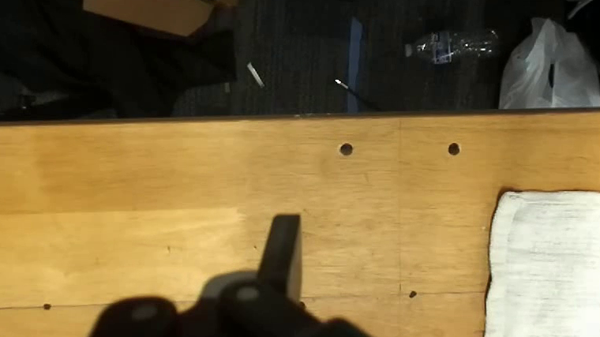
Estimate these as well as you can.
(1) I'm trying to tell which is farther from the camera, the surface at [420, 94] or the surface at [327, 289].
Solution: The surface at [420, 94] lies farther out.
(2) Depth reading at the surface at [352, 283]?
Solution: Approximately 465 millimeters.
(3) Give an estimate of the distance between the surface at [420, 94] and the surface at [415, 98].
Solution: Best guess: 15 millimeters.
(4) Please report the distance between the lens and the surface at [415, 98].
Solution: I'd say 1409 millimeters.
